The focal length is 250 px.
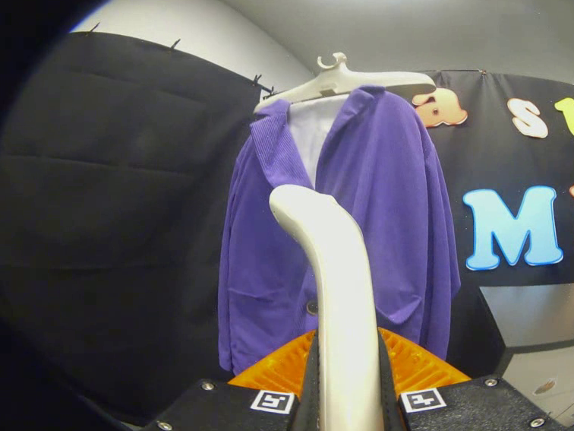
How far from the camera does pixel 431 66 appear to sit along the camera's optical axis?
1.983 metres

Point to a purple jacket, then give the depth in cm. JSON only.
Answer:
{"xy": [377, 229], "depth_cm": 30.8}

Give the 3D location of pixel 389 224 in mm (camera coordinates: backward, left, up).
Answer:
(-304, -132, -13)

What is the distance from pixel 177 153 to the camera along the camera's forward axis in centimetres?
93.0

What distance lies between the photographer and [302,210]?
0.164 m

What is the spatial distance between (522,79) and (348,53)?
2.167m

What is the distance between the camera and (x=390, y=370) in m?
0.074

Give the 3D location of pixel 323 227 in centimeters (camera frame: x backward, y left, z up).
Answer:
(-15.0, -2.2, -0.8)

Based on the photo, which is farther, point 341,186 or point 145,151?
point 145,151

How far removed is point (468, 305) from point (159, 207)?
1130 millimetres

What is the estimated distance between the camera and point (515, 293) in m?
0.316

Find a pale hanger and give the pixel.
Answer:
(343, 83)

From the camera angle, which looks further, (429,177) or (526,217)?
(526,217)

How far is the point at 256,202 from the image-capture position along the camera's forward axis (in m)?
0.420

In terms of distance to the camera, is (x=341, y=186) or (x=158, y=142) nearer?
(x=341, y=186)

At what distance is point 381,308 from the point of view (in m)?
0.276

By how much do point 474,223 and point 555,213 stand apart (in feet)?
1.034

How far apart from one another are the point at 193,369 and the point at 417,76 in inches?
51.61

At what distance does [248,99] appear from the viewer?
1.279 metres

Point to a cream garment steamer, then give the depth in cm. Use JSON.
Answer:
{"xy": [339, 305], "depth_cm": 11.0}
